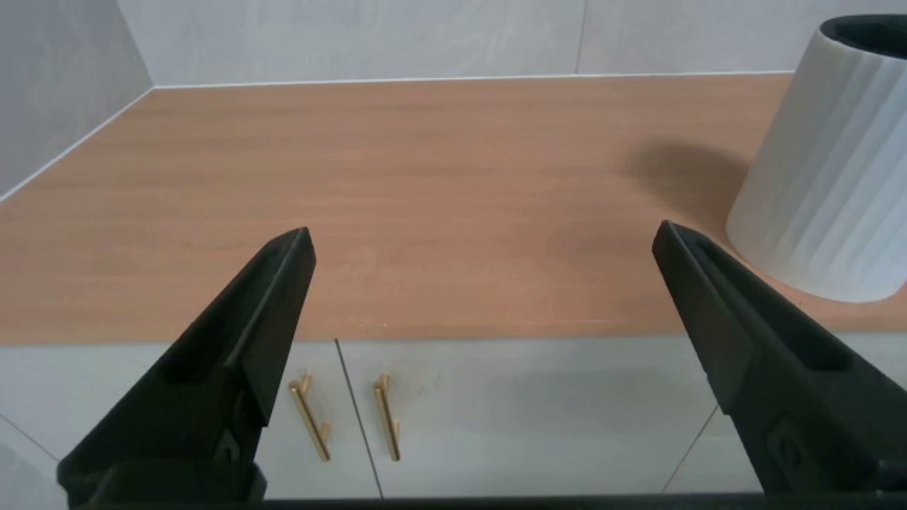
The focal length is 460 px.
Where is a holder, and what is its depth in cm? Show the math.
Pixel: (831, 169)
Edge pixels: (816, 31), (816, 295)
Span in pixels = 295 - 31 = 264 px
Actual span ≈ 21.4 cm
Depth = focal length * actual span / span in pixels = 460 * 21.4 / 264 = 37.3 cm
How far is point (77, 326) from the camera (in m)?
0.402
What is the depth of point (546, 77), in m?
0.831
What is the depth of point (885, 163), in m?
0.323
